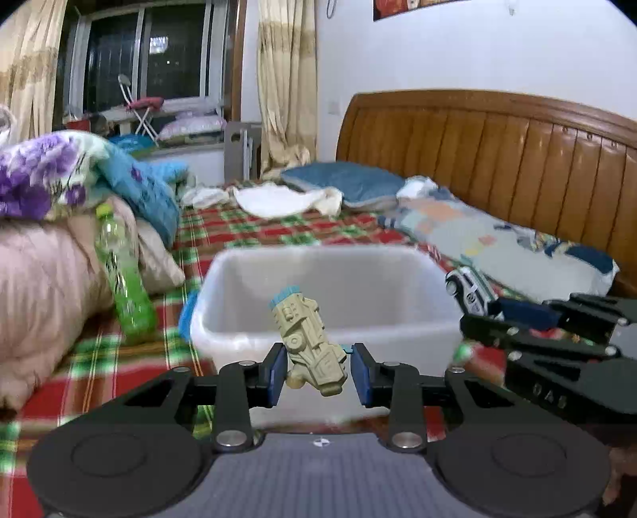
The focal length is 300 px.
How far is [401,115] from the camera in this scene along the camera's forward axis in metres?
1.25

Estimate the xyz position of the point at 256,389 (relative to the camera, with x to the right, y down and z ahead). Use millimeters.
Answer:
(-21, 37, 96)

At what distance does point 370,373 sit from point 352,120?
1.80 meters

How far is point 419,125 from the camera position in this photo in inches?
45.79

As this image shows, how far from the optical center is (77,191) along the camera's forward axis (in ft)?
1.13

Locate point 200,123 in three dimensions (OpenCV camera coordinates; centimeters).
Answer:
(-90.5, -121.6, 189.9)

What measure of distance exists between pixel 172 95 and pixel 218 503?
2.93 m

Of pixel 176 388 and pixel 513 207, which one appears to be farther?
pixel 513 207

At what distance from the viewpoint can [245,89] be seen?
1796mm

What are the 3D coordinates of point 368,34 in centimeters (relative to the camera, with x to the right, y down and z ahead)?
(30.2, -151.8, 132.3)

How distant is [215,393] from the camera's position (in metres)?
0.09

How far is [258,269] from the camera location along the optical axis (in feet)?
1.25

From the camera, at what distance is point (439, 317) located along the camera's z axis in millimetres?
324

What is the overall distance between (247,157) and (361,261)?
194.4 cm

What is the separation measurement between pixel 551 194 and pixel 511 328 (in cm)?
91.3

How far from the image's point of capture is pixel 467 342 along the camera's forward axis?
43.3 cm

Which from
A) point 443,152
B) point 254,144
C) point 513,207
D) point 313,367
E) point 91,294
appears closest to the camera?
point 313,367

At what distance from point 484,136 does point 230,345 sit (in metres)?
1.14

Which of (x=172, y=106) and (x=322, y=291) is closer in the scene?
(x=322, y=291)

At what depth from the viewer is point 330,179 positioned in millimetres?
1213

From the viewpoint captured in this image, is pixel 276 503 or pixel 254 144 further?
pixel 254 144

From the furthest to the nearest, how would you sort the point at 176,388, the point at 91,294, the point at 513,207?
the point at 513,207 > the point at 91,294 > the point at 176,388

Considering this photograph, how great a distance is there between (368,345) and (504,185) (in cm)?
96.0
